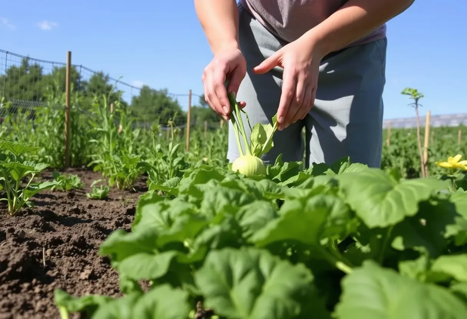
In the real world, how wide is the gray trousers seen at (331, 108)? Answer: Approx. 41.6cm.
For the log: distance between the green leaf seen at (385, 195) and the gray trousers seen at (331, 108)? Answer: Approx. 71.6cm.
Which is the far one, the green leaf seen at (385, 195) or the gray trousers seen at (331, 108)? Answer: The gray trousers.
